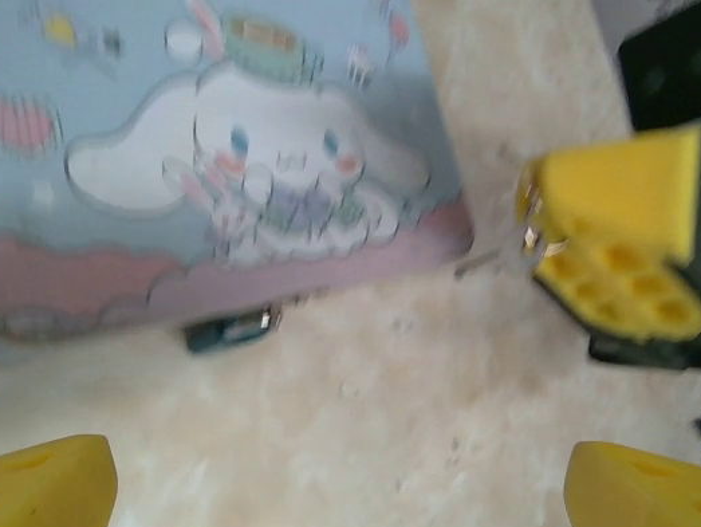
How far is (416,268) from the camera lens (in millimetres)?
189

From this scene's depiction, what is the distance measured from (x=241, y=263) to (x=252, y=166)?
1.17 inches

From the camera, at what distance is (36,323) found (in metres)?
0.11

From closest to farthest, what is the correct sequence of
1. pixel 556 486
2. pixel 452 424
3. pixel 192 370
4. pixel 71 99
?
pixel 71 99 → pixel 192 370 → pixel 452 424 → pixel 556 486

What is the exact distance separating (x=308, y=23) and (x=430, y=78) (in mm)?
62

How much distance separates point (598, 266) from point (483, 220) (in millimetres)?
215

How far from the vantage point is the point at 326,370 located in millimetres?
244

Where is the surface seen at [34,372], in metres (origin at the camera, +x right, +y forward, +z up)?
(-0.104, 0.169, -0.036)

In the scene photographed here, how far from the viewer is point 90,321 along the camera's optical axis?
0.377ft

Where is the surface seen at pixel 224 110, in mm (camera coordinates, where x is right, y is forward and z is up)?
(-36, 152, 44)

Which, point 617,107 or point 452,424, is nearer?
point 452,424

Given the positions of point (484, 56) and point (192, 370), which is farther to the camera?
point (484, 56)

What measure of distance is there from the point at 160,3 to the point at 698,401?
0.57 m

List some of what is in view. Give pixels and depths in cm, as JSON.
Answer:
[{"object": "light-blue tin", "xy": [185, 146], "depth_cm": 14.1}, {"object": "padlock", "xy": [228, 331], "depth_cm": 18.6}]

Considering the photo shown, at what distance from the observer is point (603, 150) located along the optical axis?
0.442ft

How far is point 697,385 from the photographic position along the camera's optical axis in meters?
0.52

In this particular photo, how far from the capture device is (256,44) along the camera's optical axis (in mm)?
165

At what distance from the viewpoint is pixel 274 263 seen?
5.91 inches
